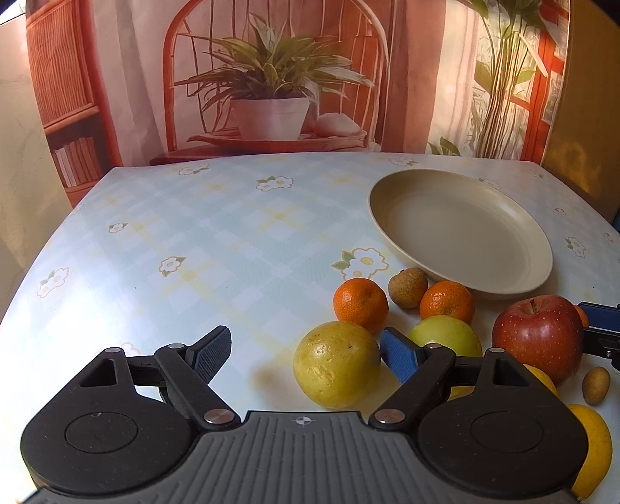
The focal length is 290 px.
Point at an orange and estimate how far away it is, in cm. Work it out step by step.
Pixel: (360, 301)
Edges: (335, 292), (387, 312)
Span in the image = √((387 − 335)² + (312 − 292)²) = 56 px
Physical span ≈ 3.5 cm
Depth = focal length × physical span ÷ span in the image = 290 × 3.5 ÷ 56 = 18.1 cm
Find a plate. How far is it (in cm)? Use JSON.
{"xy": [450, 226], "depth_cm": 26.6}
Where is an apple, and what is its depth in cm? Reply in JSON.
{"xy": [541, 329], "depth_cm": 11.5}
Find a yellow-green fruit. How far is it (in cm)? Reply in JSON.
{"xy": [336, 361], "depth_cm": 12.7}
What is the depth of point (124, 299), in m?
0.204
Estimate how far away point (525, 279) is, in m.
0.200
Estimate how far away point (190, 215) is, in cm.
29.2
